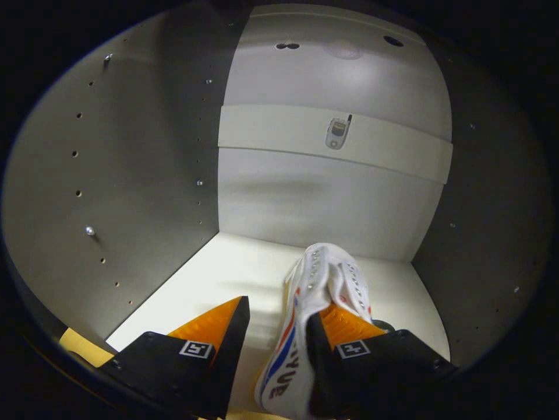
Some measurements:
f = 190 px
The nearer to the camera, of the shoe cabinet at pixel (136, 174) and the spot at (223, 288), is the shoe cabinet at pixel (136, 174).
As the crow flies, the cross rail at pixel (276, 132) to the spot at (340, 142) is 3.5 in.
The small metal fitting at pixel (338, 133) lies at roughly 9.0 in from the camera.
From the viewpoint of this photo, the cross rail at pixel (276, 132) is 9.7 in away.
In camera coordinates, the spot at (209, 304) has a depth of 6.4 in.
Weighing the spot at (222, 200) against the spot at (211, 137) for camera distance, the nearer is the spot at (211, 137).
